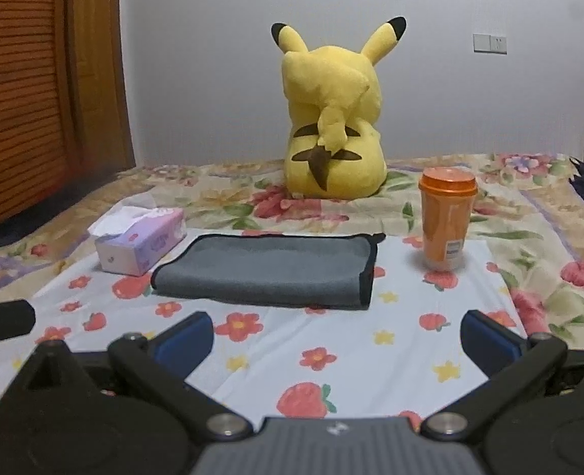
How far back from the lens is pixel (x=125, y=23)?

179.1 cm

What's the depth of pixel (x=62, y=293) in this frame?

51.9 cm

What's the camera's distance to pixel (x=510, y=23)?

135.1 cm

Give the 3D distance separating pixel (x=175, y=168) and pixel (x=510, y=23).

162.3 cm

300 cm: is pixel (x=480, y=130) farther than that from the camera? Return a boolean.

False

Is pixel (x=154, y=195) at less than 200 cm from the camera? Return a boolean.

True

